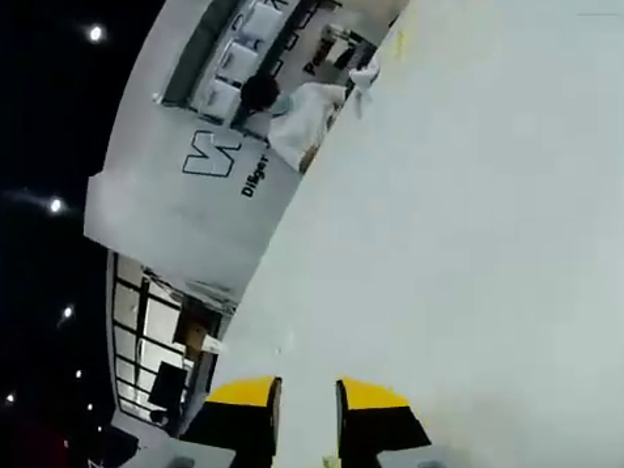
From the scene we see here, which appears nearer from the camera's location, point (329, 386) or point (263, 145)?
point (329, 386)

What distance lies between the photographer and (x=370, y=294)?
0.235 meters

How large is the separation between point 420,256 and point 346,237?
0.521 ft

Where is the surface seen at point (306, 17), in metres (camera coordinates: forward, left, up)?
(1.911, 0.022, 1.939)

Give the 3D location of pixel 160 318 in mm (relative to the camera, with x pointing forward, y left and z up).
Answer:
(3746, 2389, -1303)

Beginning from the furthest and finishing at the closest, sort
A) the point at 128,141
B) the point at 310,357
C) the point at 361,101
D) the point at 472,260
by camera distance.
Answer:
the point at 128,141 > the point at 361,101 > the point at 310,357 > the point at 472,260

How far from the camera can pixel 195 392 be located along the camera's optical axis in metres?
2.031

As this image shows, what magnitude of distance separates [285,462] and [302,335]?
6.45 inches

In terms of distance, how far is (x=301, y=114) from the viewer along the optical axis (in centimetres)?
138.4

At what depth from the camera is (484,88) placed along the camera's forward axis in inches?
7.14

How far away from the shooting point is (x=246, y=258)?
275.9cm

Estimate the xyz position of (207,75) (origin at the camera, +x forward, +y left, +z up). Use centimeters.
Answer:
(205.5, 91.0, 144.2)

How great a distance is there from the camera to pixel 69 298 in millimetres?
2621

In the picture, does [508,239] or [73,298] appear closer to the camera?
[508,239]

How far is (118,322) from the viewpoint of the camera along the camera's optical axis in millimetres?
3741

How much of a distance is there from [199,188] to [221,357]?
192.3 cm

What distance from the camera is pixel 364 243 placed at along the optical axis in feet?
0.962

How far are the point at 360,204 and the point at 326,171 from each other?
0.956 feet

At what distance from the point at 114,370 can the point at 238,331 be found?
5760 mm

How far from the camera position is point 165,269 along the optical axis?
2.612m

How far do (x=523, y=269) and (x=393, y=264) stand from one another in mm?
123

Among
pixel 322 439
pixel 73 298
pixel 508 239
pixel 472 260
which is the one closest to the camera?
pixel 508 239
